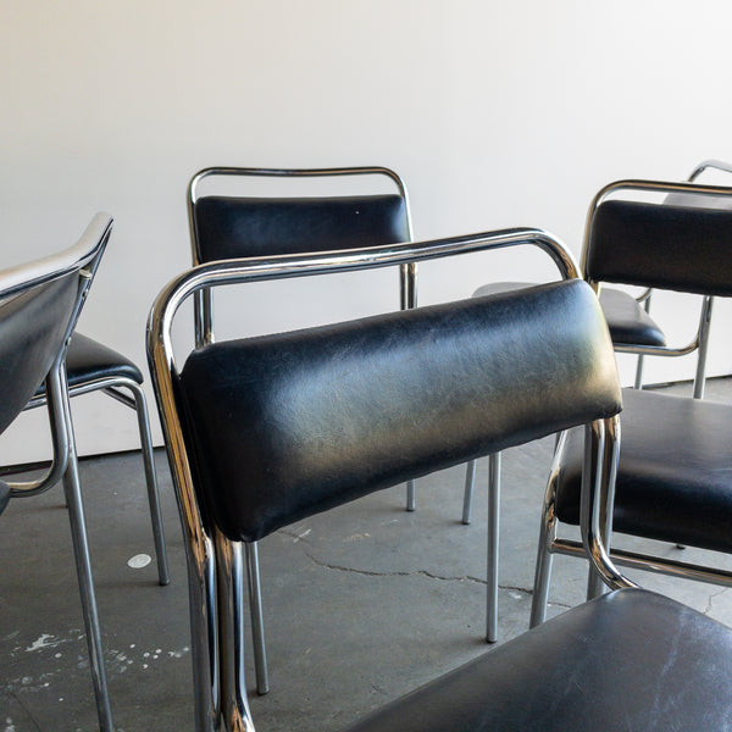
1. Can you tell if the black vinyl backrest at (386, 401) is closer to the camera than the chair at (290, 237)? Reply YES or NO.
YES
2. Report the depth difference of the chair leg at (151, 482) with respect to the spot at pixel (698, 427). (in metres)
Approx. 0.4 meters
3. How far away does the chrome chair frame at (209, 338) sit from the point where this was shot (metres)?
Approx. 2.1 meters
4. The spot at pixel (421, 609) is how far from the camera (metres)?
Approx. 2.1 meters
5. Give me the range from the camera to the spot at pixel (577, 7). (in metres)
Approx. 2.8 meters
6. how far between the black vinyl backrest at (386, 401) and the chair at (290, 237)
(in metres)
Approx. 0.9 meters
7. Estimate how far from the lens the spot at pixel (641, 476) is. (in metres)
Approx. 1.6 meters
